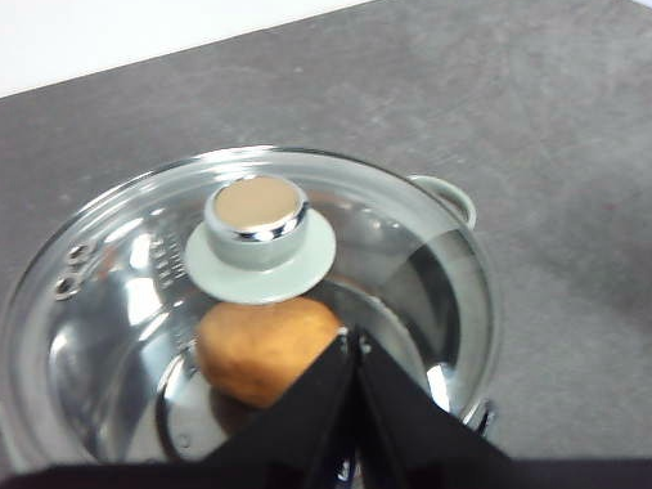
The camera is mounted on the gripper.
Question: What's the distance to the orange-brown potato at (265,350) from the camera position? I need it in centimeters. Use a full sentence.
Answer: The estimated depth of the orange-brown potato at (265,350) from the camera is 30.9 cm.

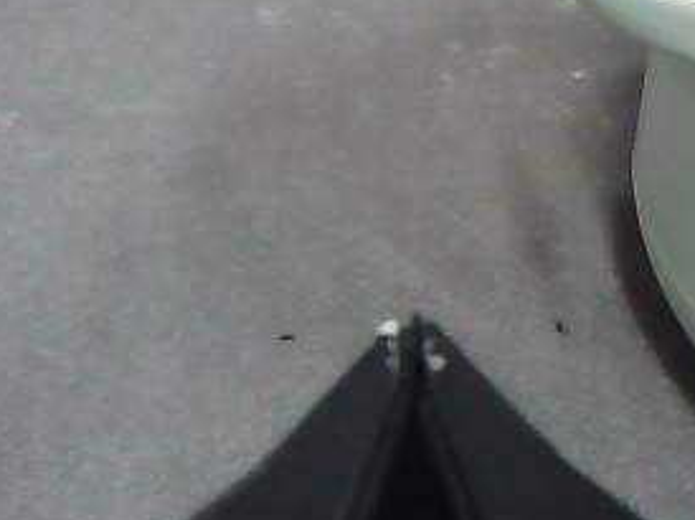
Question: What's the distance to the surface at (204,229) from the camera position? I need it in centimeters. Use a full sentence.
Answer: The estimated depth of the surface at (204,229) from the camera is 35.1 cm.

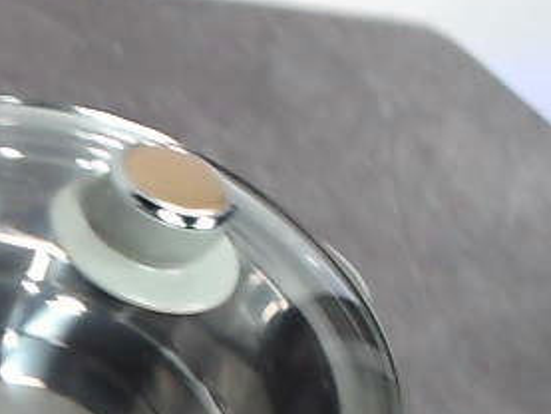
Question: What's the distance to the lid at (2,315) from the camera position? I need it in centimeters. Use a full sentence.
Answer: The estimated depth of the lid at (2,315) from the camera is 40.4 cm.

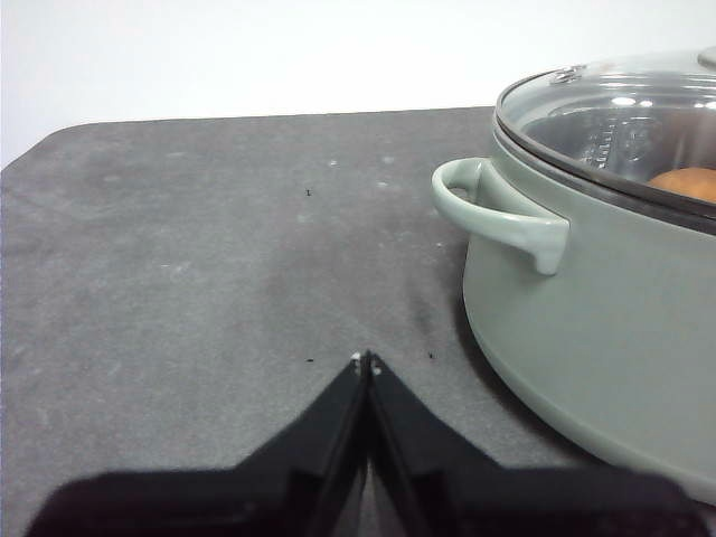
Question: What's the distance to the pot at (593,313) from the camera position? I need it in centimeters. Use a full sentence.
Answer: The estimated depth of the pot at (593,313) from the camera is 19.7 cm.

